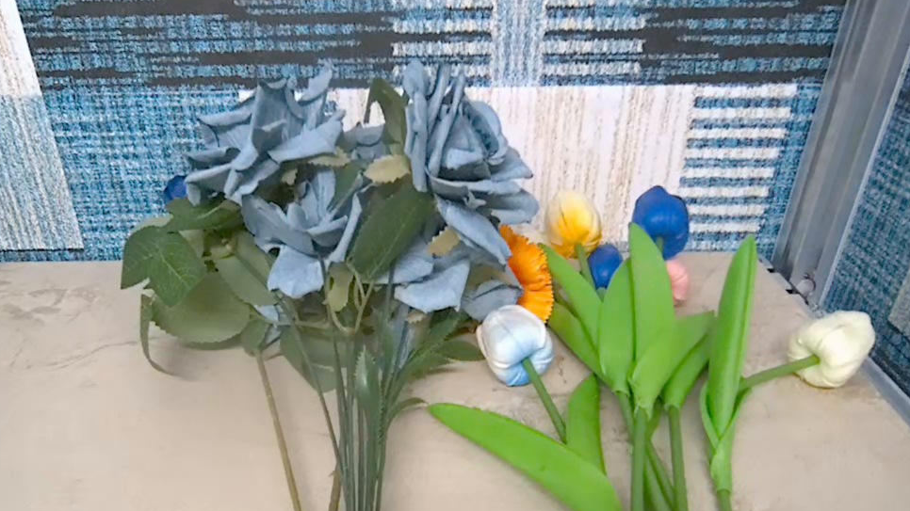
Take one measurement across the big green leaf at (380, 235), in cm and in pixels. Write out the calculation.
Real size ≈ 4.5 cm
Endpoints: (355, 269), (416, 190)
Size in the image = √((416 − 355)² + (269 − 190)²) = 100 px
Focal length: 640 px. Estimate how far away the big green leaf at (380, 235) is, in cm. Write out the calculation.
Depth = focal length × real size ÷ size in the image = 640 × 4.5 ÷ 100 = 28.8 cm
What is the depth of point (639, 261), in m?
0.350
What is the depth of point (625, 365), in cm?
31.5
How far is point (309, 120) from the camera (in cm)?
33.5
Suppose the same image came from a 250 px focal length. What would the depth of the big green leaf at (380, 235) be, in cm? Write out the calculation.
Depth = focal length × real size ÷ size in the image = 250 × 4.5 ÷ 100 = 11.2 cm
